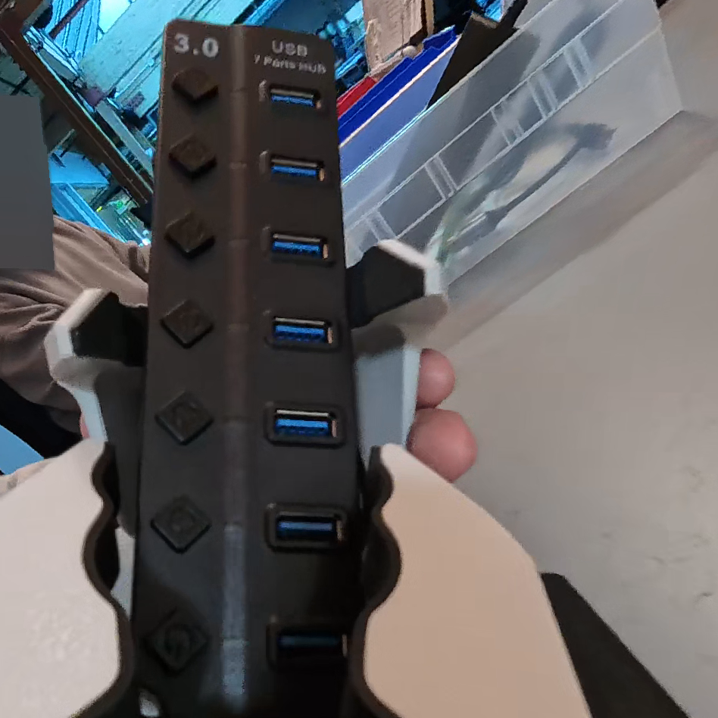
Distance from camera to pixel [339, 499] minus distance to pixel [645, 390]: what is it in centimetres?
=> -13.7 cm
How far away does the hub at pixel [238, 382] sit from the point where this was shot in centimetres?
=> 12.6 cm
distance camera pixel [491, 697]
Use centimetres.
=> 7.1 cm
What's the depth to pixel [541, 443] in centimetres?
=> 26.6 cm
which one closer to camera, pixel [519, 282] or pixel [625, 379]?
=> pixel [625, 379]
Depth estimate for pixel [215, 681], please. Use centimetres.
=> 9.6 cm
